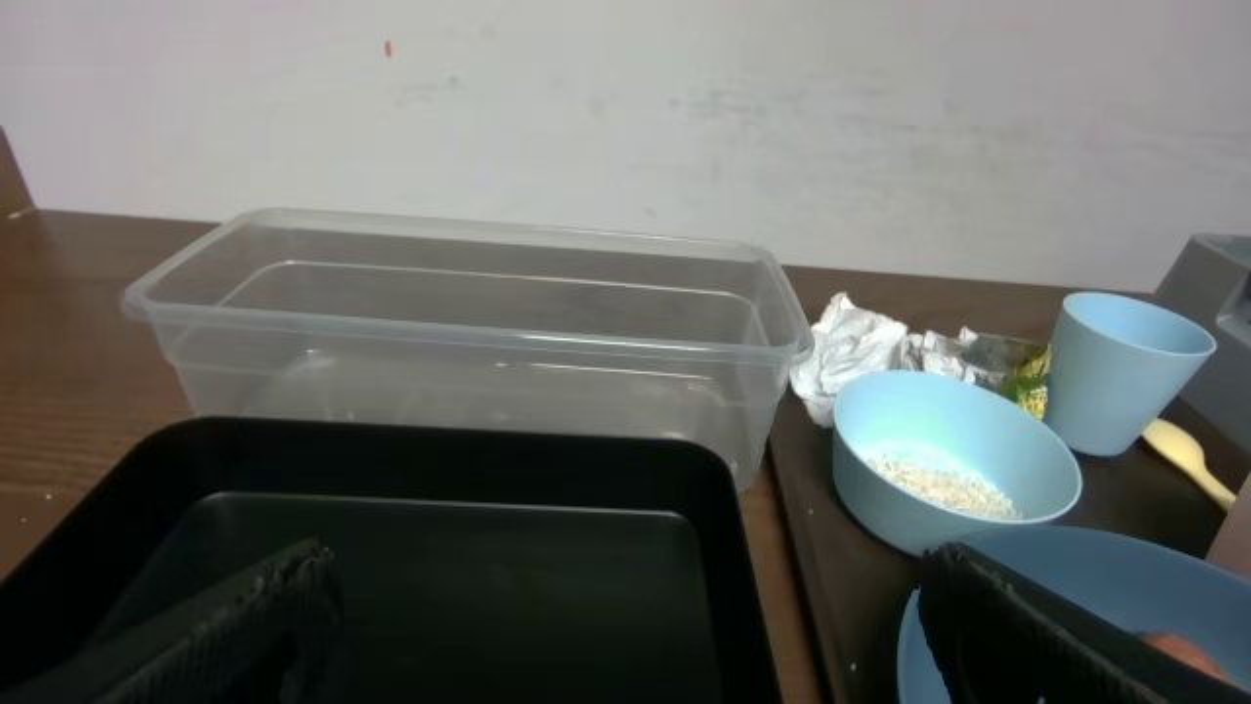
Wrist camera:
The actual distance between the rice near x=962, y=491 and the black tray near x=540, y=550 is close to 22.6 cm.
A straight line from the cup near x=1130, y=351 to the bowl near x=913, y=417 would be 11.9 cm long.
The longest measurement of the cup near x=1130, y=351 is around 10.1 cm.
